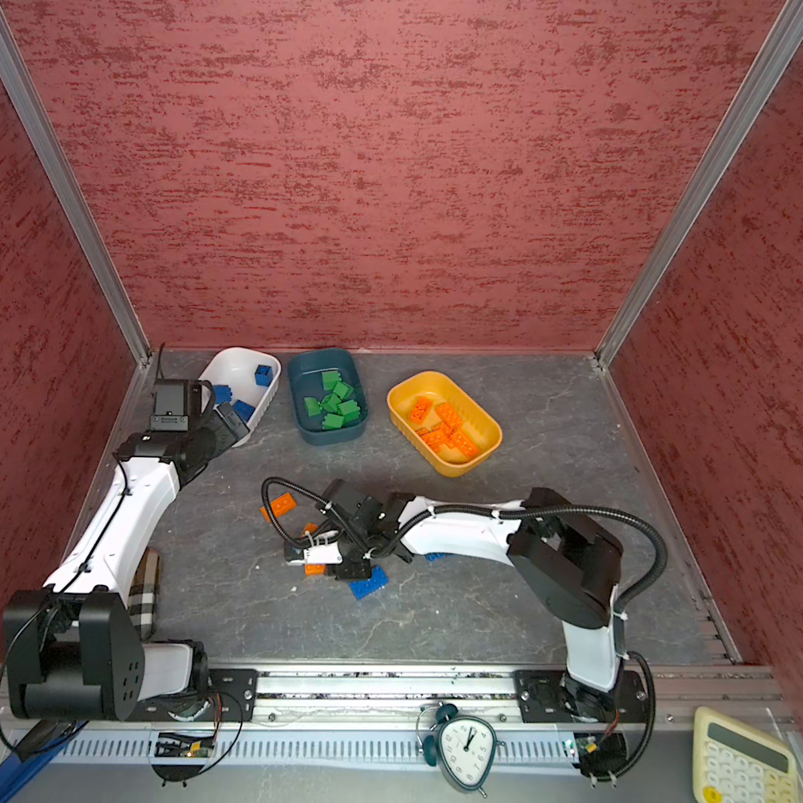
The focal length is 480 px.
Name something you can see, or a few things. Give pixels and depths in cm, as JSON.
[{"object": "orange lego", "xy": [454, 420], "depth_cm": 108.0}, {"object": "orange lego", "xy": [438, 442], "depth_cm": 104.5}, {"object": "blue utility knife", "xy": [37, 758], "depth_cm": 69.3}, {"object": "dark teal plastic bin", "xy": [331, 406], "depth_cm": 110.4}]
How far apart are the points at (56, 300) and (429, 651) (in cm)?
93.0
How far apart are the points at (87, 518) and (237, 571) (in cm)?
36.1
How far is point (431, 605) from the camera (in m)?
0.85
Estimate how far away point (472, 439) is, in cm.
106.3
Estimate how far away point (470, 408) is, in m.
1.06
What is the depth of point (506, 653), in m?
0.81
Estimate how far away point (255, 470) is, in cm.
102.5
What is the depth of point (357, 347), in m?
1.27
